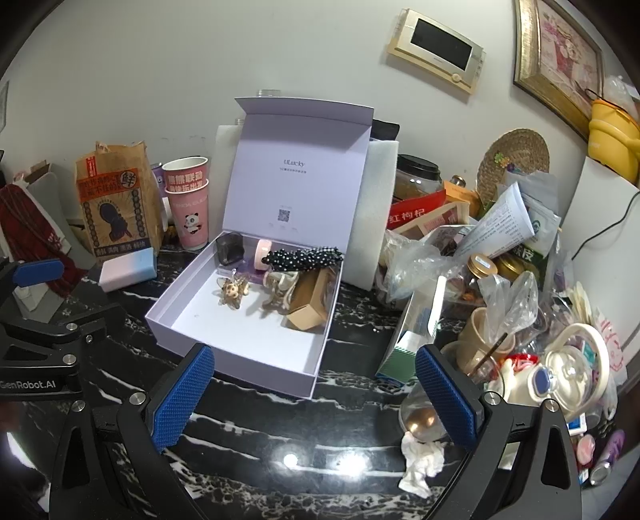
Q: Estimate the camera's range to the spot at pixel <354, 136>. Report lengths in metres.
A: 0.355 m
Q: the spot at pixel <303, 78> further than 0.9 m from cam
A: no
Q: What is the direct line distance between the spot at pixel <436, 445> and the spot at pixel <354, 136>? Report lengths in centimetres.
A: 45.6 cm
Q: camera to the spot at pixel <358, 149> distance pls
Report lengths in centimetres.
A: 35.9 cm
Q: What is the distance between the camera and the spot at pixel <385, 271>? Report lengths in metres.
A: 0.394 m
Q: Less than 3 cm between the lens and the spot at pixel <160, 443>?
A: no
